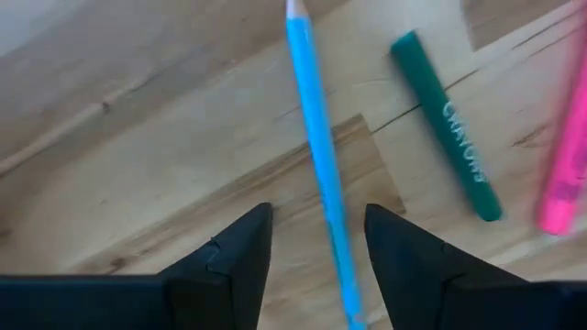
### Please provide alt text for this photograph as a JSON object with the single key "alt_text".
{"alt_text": "A blue pencil, a green crayon and a pink stick-shaped object on a wooden surface, seen above two black gripper fingers."}

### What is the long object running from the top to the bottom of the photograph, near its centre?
A blue pencil

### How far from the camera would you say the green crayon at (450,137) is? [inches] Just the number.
3.7

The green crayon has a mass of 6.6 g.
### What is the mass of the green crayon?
6.6 g

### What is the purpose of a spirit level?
A spirit level is used to check whether a surface is horizontal or vertical.

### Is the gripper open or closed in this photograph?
Open

